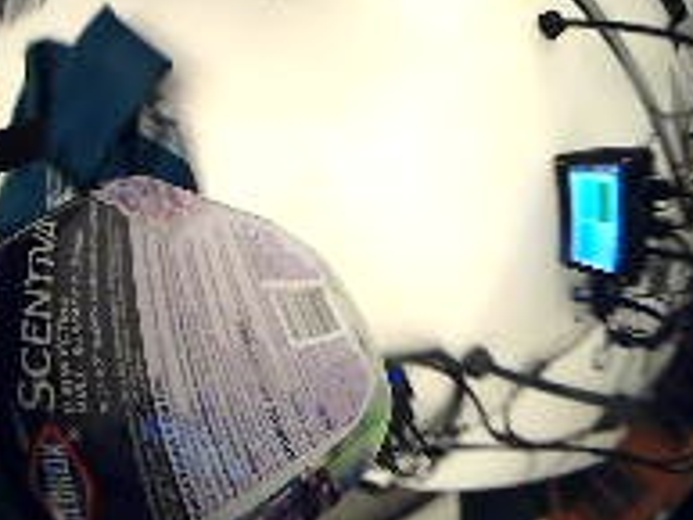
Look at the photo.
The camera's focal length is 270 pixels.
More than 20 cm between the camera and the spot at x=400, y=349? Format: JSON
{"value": true}

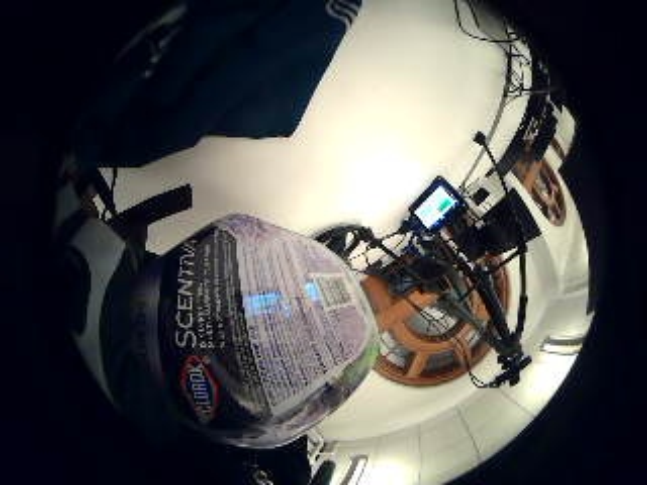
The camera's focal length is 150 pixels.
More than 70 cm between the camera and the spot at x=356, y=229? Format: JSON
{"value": false}

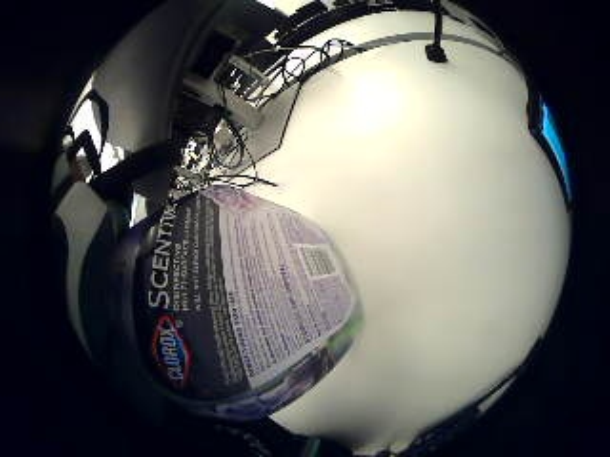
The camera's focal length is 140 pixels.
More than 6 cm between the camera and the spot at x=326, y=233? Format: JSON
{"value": true}

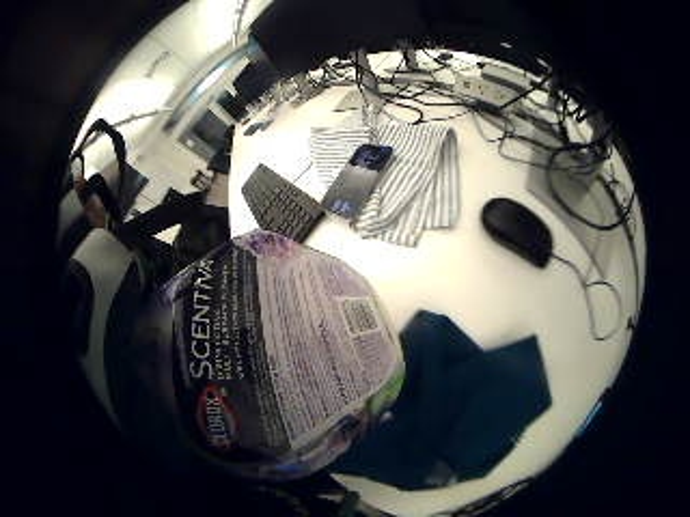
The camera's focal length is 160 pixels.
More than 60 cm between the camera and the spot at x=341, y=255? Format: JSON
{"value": false}

